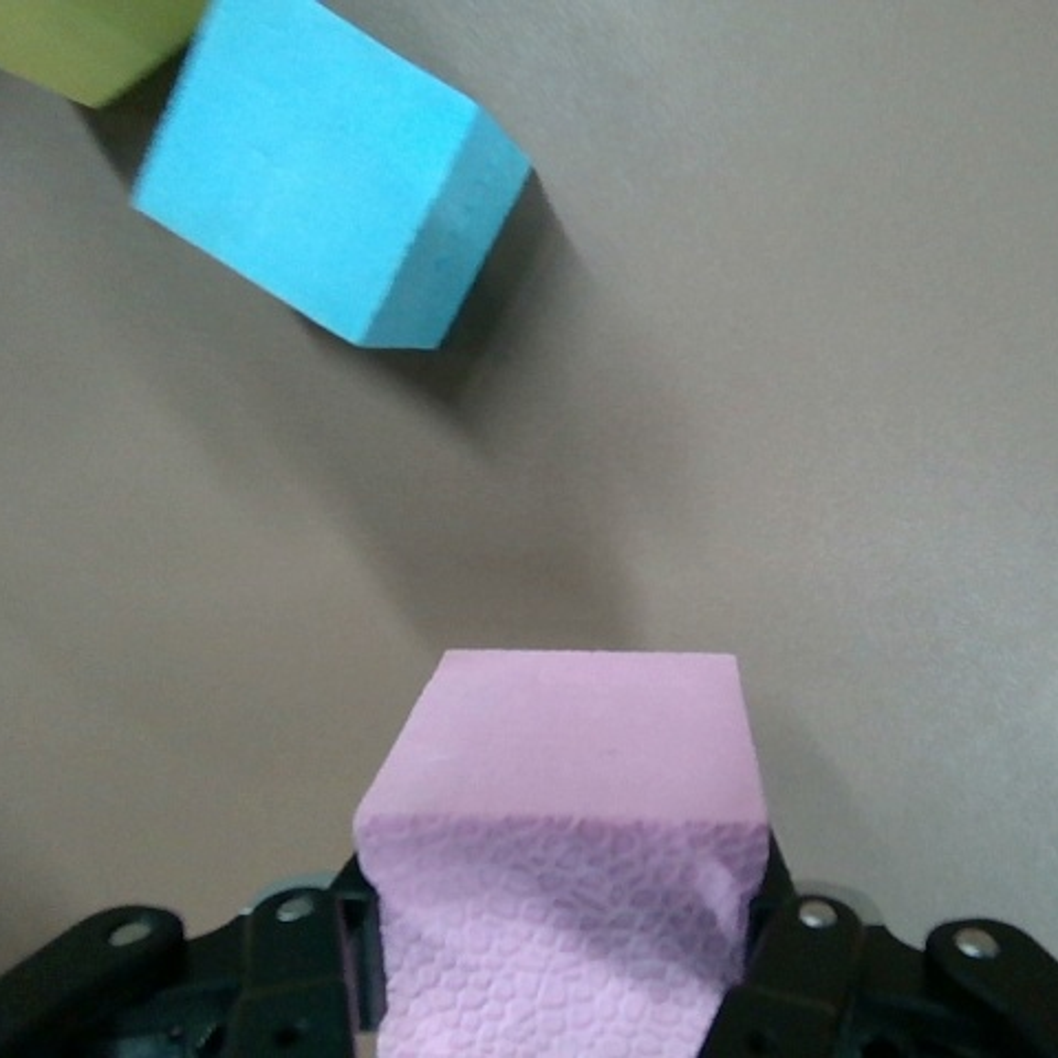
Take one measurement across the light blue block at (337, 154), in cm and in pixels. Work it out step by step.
Actual span ≈ 5.9 cm
Endpoints: (256, 283), (400, 56)
Span in pixels = √((400 − 256)² + (283 − 56)²) = 269 px
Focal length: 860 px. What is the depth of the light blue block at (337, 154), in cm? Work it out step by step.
Distance = focal length × actual span ÷ span in pixels = 860 × 5.9 ÷ 269 = 18.9 cm
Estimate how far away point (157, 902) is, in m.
0.300
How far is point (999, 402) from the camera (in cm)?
24.0
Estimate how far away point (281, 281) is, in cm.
19.3
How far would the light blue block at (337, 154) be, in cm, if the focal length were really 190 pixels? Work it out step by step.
Distance = focal length × actual span ÷ span in pixels = 190 × 5.9 ÷ 269 = 4.2 cm
